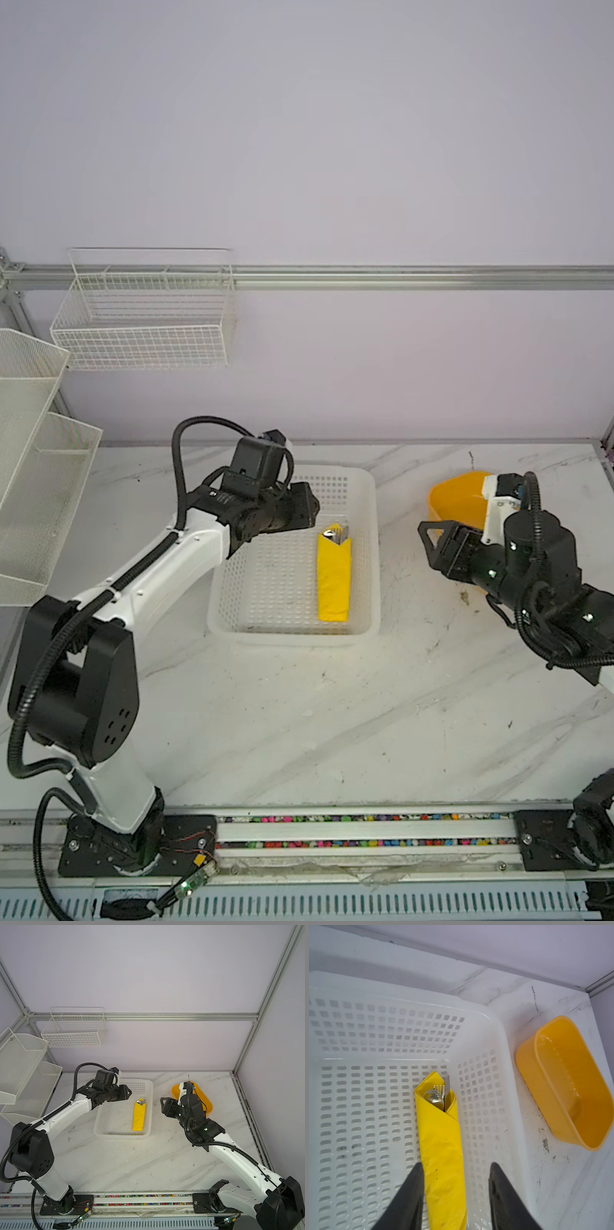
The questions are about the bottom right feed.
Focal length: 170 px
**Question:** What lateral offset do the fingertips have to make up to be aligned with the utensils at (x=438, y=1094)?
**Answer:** left by 3 centimetres

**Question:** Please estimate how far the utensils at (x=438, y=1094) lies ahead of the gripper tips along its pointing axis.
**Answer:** 16 centimetres

